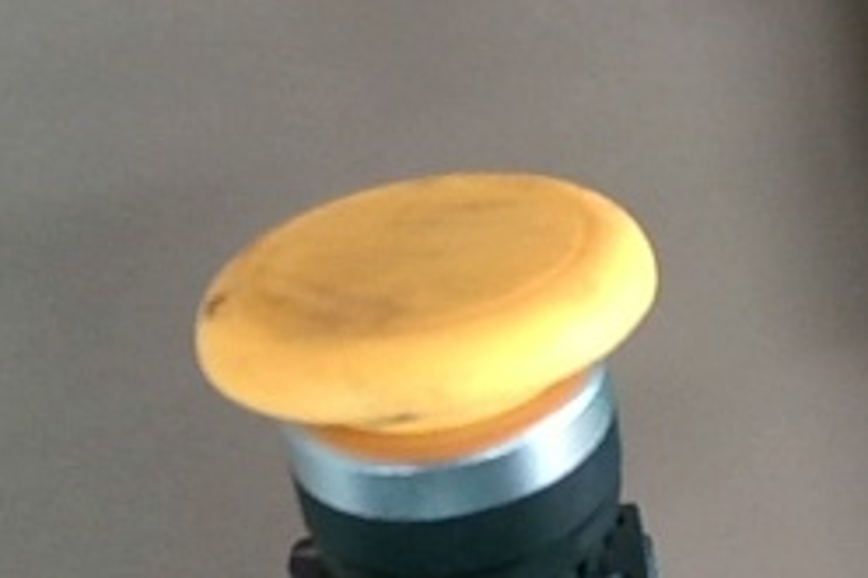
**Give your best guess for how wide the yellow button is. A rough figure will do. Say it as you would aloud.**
four centimetres

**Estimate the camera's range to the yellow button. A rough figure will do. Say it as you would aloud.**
eleven centimetres

